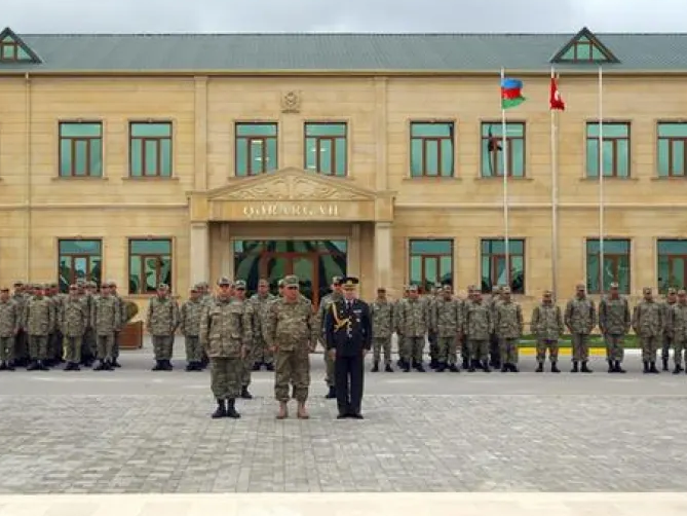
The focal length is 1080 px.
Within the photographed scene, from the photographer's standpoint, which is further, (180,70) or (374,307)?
(180,70)

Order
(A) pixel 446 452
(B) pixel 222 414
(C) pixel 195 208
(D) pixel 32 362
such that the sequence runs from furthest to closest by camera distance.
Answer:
1. (C) pixel 195 208
2. (D) pixel 32 362
3. (B) pixel 222 414
4. (A) pixel 446 452

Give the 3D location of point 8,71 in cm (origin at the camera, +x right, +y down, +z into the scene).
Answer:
(-1093, -609, 3446)

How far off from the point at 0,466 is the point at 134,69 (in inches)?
1047

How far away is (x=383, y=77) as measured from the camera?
35096 millimetres

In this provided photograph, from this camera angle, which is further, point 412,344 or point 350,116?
point 350,116

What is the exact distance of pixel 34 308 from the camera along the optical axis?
71.9ft

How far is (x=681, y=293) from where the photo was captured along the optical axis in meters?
23.0

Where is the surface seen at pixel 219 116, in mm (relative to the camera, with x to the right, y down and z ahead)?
(-4049, -4607, 34887)

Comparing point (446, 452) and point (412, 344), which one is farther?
point (412, 344)

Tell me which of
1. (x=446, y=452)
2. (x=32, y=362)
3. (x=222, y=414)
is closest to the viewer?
(x=446, y=452)

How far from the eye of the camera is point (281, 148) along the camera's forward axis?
35.0m

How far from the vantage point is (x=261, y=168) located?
115 ft

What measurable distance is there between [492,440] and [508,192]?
2422cm

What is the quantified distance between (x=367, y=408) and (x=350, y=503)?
692cm

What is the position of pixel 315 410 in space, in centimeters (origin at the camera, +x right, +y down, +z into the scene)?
(-38, 206, 1457)

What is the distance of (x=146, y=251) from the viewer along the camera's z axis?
3466cm

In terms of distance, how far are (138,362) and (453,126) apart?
15438 millimetres

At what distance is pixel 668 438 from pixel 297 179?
71.5 ft

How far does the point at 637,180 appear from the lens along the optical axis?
3574cm

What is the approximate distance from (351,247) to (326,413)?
2060cm

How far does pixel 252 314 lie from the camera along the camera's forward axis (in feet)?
52.5

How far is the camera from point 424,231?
35.1 meters
